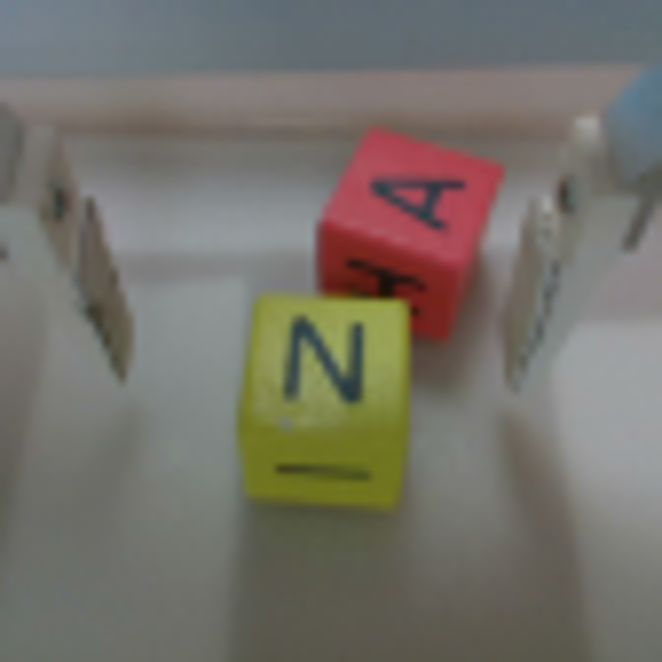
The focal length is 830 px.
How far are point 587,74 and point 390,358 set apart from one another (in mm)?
116

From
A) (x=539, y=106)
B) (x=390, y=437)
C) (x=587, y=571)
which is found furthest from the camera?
(x=539, y=106)

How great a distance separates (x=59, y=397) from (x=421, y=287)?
90mm

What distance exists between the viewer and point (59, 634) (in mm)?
172

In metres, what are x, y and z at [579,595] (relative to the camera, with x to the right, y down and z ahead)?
(0.050, 0.055, 0.175)

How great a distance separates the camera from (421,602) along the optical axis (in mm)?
174

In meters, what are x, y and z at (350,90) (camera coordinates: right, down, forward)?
(0.003, -0.069, 0.235)

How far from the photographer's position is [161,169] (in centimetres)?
23.6

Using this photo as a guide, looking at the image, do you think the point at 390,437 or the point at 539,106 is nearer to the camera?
the point at 390,437

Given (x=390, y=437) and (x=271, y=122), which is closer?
(x=390, y=437)

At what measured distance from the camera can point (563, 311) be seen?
0.552 ft

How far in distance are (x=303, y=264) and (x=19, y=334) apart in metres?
0.074

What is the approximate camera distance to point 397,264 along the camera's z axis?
18.4 cm

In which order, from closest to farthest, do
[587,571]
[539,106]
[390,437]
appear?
[390,437], [587,571], [539,106]

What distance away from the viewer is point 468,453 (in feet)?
0.628

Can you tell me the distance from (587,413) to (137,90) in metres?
0.150

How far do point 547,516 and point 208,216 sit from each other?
11.8 centimetres

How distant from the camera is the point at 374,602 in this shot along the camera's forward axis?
17.4 centimetres

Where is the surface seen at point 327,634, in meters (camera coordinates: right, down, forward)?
(-0.002, 0.062, 0.171)

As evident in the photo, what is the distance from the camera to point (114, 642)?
0.560ft

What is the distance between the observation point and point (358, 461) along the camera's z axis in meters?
0.164

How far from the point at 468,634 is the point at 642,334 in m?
0.087

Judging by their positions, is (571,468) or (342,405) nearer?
(342,405)
